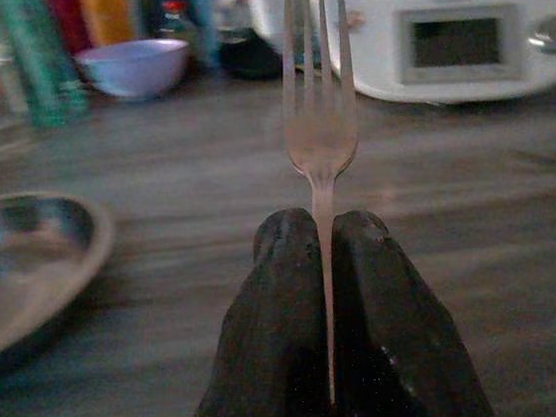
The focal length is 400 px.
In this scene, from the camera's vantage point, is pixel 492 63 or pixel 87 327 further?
pixel 492 63

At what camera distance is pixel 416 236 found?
23.8 centimetres

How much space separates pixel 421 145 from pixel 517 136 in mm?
87

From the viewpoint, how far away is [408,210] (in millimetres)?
263

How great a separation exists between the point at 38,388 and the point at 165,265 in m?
0.082

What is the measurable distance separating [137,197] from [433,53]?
318mm

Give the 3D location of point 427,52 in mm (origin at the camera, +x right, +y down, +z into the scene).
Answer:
(151, -157, 405)

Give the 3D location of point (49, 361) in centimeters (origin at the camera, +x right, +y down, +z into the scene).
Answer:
(-10.0, 6.7, 17.7)

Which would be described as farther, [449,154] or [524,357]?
[449,154]

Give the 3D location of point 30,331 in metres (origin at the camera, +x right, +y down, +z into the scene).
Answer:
(-0.102, 0.051, 0.167)

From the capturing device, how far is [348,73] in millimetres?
137

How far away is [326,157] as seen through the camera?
0.387 ft

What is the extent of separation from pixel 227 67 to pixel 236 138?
0.247 metres

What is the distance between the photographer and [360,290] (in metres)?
0.066

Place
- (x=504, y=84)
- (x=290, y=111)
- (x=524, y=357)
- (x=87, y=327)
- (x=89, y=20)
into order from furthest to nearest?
1. (x=89, y=20)
2. (x=504, y=84)
3. (x=87, y=327)
4. (x=524, y=357)
5. (x=290, y=111)

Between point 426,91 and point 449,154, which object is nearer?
point 449,154

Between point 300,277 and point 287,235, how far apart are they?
15 mm

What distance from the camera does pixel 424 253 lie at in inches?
8.81

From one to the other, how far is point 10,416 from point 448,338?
17.3 cm

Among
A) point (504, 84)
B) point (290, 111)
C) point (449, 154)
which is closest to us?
point (290, 111)

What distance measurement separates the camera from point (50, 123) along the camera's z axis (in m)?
0.471

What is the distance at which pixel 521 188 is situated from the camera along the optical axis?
0.277 metres

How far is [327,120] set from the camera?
12.5 centimetres
